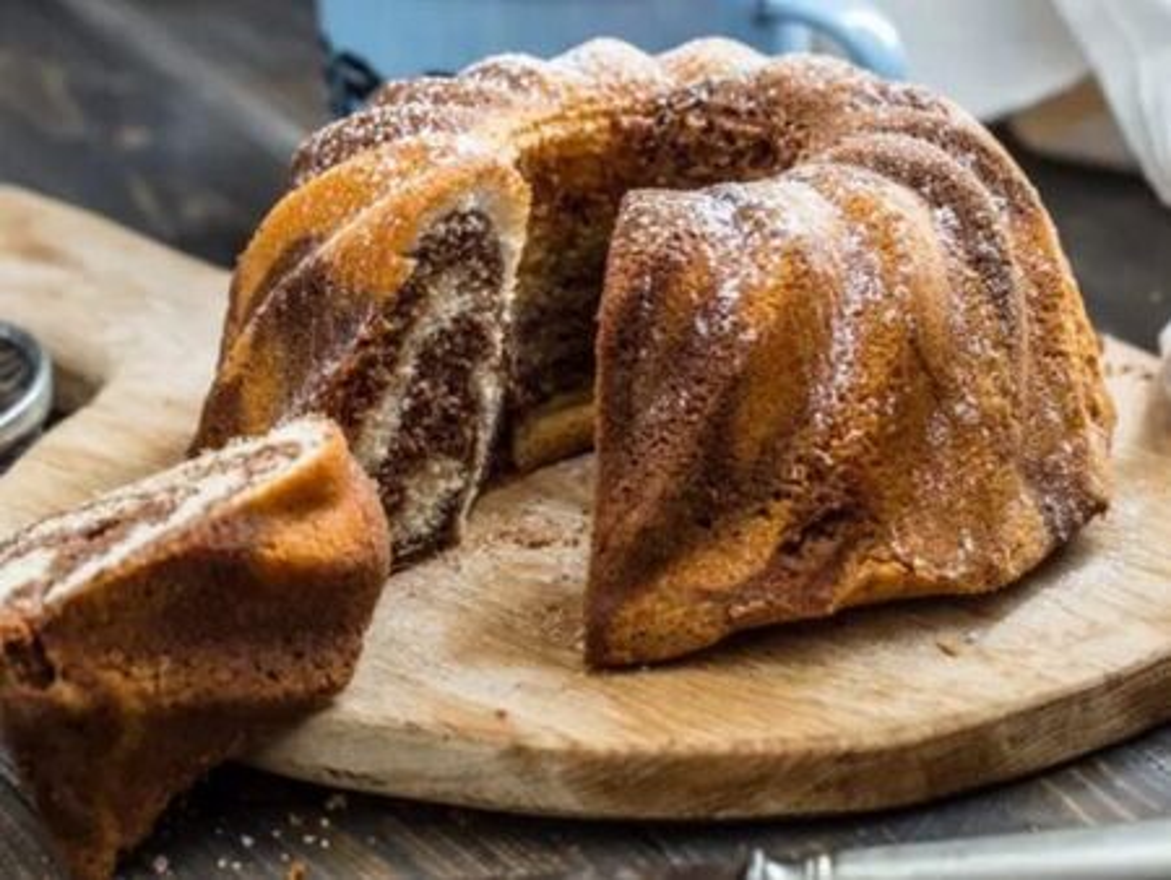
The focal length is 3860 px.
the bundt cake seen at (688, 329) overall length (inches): 8
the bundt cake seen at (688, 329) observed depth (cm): 92
